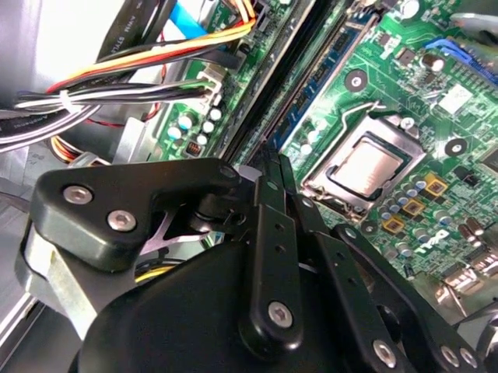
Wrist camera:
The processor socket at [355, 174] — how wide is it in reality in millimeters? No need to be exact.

65 millimetres.

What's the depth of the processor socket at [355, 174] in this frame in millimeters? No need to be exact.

188 millimetres.

